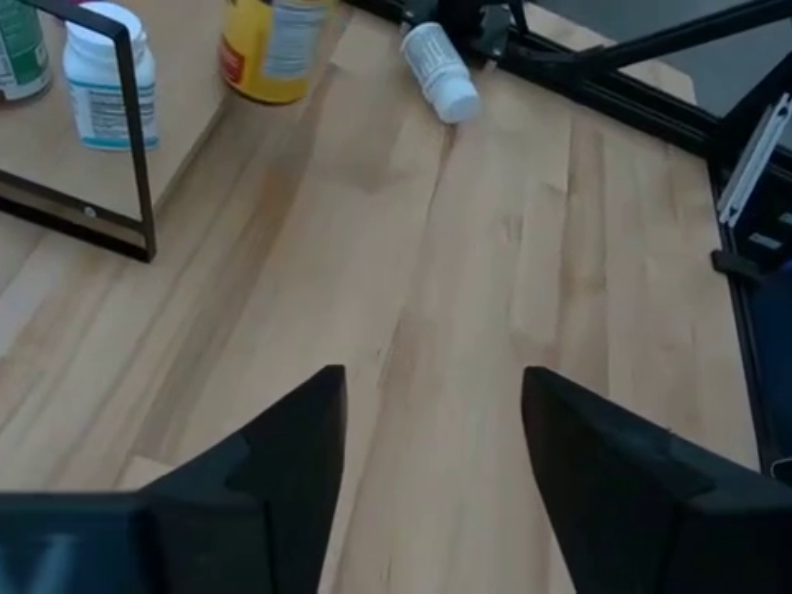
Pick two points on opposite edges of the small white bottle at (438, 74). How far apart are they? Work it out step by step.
Actual size ≈ 4.6 cm
Endpoints: (422, 83), (463, 62)
Size in pixels = √((463 - 422)² + (83 - 62)²) = 46 px
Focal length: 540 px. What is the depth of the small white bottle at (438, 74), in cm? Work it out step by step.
Distance from the camera = focal length × actual size / size in pixels = 540 × 4.6 / 46 = 54.0 cm
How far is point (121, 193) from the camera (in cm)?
34.6
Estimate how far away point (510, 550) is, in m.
0.35
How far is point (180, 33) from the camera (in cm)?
44.0
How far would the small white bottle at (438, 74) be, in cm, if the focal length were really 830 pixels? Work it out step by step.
Distance from the camera = focal length × actual size / size in pixels = 830 × 4.6 / 46 = 83.0 cm
